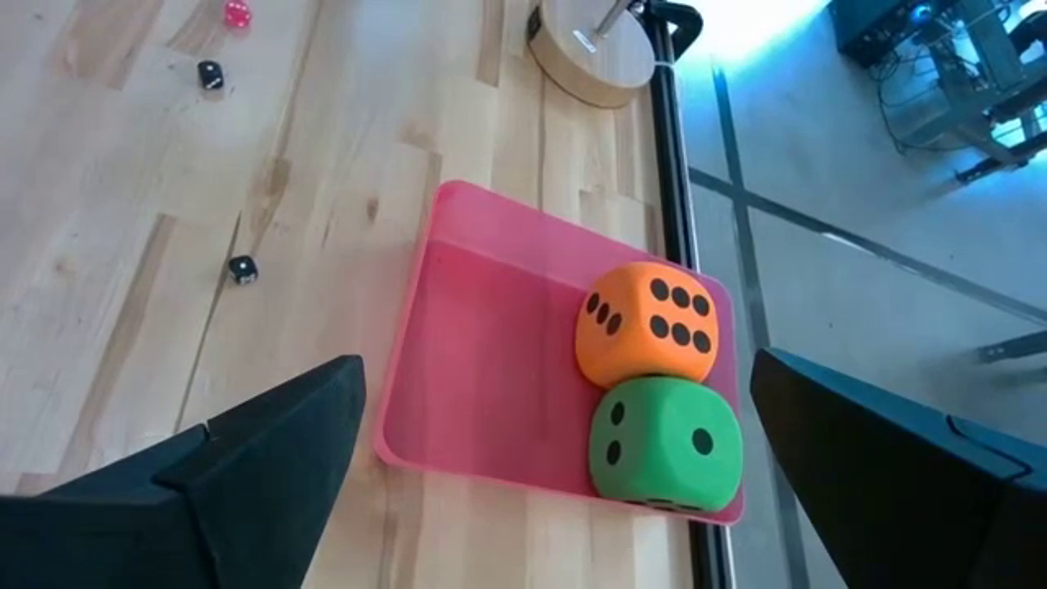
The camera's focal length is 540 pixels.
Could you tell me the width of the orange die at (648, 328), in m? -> Something like 0.103 m.
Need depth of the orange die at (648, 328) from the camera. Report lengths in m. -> About 0.364 m.
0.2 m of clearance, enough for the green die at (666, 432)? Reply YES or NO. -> YES.
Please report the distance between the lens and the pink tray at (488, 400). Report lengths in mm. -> 382 mm from the camera.
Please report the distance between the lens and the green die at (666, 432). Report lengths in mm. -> I'd say 338 mm.
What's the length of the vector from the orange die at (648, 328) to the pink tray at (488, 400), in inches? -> That's roughly 4.8 in.
